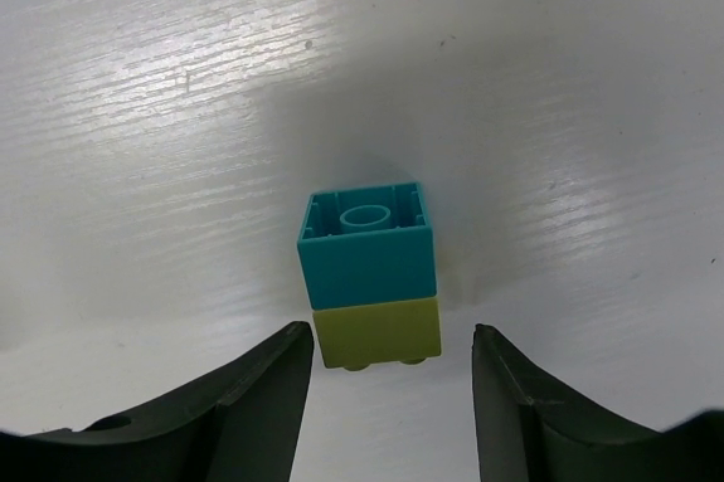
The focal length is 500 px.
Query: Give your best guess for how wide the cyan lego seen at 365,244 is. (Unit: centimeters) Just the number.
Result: 3.1
